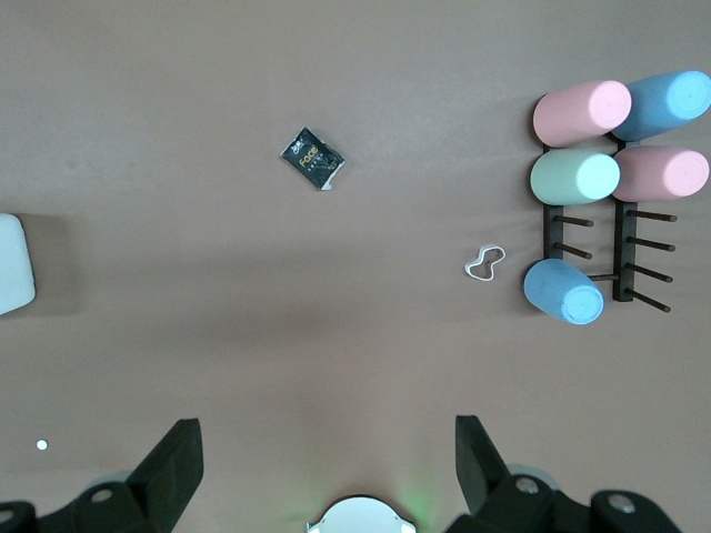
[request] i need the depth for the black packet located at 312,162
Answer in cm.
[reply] 60.5
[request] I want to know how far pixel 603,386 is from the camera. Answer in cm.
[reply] 68.9
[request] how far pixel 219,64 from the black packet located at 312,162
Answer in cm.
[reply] 18.6
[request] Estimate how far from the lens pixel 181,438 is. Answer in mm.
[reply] 133
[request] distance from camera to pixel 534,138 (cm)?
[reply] 60.9
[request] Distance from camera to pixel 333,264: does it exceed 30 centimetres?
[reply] Yes.
